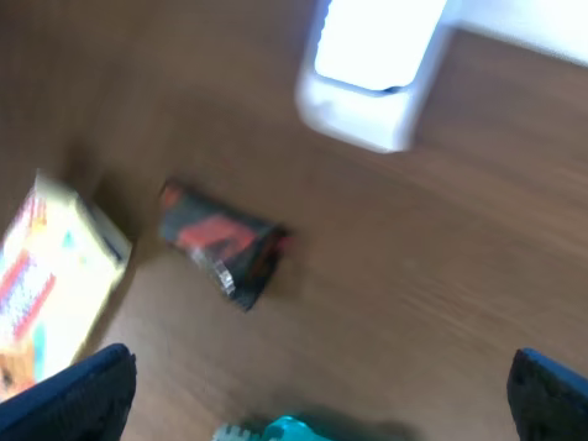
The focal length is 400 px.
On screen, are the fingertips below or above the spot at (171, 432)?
In the picture, the fingertips are above the spot at (171, 432).
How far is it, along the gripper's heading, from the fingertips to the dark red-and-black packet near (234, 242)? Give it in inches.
Something like 9 in.
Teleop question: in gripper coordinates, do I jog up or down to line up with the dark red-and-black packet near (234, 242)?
It's down in the gripper's frame.
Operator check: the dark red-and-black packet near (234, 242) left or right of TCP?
The answer is left.
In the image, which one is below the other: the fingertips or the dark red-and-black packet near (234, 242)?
The fingertips appear below the dark red-and-black packet near (234, 242) in the image.
